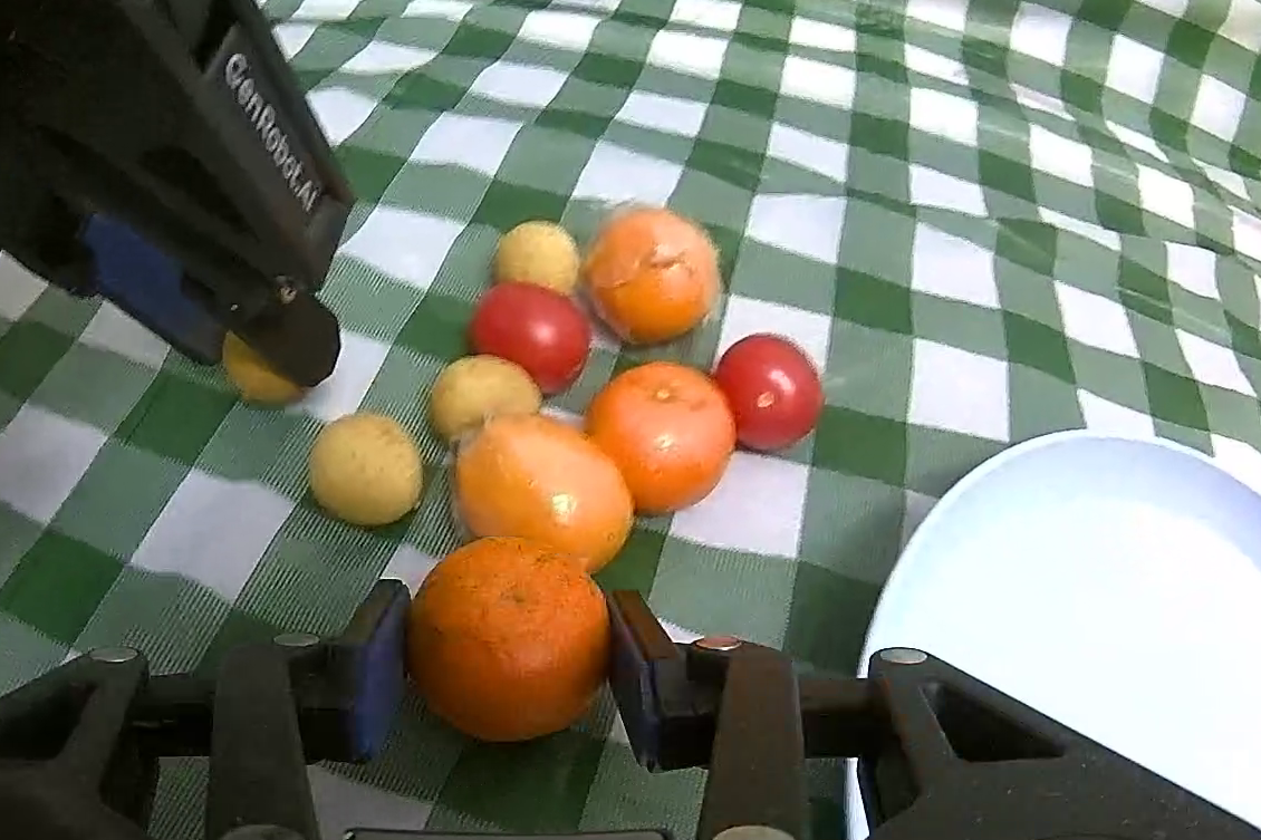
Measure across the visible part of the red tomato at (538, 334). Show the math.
Actual span ≈ 3.3 cm
Edges: (480, 301), (585, 362)
Span in pixels = √((585 - 480)² + (362 - 301)²) = 121 px
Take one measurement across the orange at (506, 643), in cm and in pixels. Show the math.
Actual span ≈ 3.3 cm
Edges: (506, 538), (506, 741)
Span in pixels = 741 - 538 = 203 px
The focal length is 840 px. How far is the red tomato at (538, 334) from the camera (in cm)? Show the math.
Depth = focal length × actual span / span in pixels = 840 × 3.3 / 121 = 22.9 cm
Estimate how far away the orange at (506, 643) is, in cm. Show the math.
Depth = focal length × actual span / span in pixels = 840 × 3.3 / 203 = 13.7 cm
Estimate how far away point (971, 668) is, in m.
0.168
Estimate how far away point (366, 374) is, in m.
0.234
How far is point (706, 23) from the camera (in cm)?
38.2
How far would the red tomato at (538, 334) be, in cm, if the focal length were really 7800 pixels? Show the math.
Depth = focal length × actual span / span in pixels = 7800 × 3.3 / 121 = 212.7 cm
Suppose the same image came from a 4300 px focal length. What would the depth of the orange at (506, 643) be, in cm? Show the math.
Depth = focal length × actual span / span in pixels = 4300 × 3.3 / 203 = 69.9 cm
